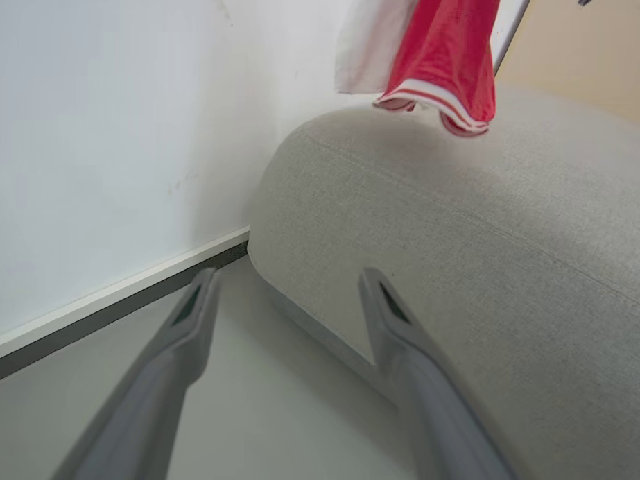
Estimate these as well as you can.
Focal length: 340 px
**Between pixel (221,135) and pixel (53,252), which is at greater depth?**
Pixel (221,135)

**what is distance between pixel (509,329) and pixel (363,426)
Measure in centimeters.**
26.7 centimetres

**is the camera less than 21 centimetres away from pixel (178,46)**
No

